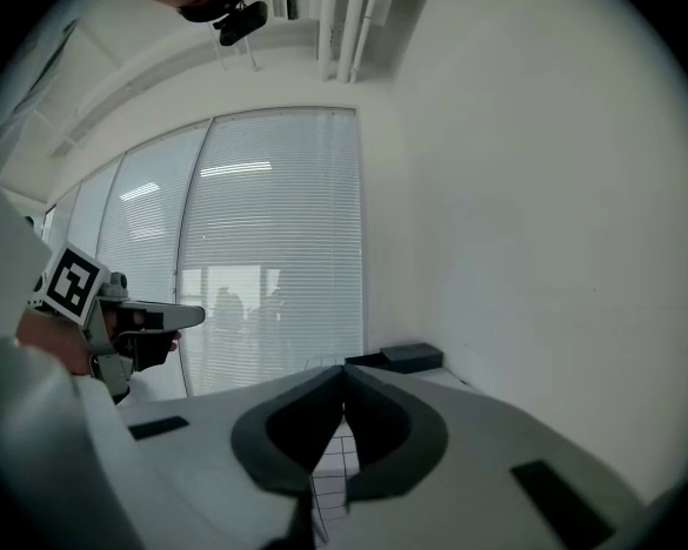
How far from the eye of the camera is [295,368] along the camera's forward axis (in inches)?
32.77

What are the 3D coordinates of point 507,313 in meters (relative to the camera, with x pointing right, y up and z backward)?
(0.454, -0.103, -0.383)

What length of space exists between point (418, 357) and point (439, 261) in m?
0.414

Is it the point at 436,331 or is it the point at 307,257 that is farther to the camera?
the point at 307,257

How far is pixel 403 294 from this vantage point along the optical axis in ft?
2.911

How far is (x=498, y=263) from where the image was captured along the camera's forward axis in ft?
1.391

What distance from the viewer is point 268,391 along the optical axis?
6.3 cm

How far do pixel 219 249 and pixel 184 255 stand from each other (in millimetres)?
239

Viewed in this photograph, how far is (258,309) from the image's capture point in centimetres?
84.3

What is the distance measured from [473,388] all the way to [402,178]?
1.074 meters

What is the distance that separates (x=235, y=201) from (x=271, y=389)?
1086 mm

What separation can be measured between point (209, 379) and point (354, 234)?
114.8 cm

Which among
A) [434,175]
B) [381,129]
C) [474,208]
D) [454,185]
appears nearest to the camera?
[474,208]

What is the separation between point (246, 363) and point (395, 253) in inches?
38.63

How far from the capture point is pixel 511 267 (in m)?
0.380

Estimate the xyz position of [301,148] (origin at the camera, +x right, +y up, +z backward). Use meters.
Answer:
(-0.255, 0.766, -0.936)

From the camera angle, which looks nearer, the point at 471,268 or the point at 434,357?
the point at 471,268

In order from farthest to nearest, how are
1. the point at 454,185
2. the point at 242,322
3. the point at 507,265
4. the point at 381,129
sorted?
the point at 381,129 → the point at 242,322 → the point at 454,185 → the point at 507,265

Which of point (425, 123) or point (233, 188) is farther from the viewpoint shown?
point (233, 188)

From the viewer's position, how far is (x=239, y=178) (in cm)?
87.8

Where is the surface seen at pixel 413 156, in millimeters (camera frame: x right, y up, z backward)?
(394, 679, -876)

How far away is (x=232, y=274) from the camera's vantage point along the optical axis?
0.839 metres

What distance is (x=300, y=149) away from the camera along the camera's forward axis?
93.5cm
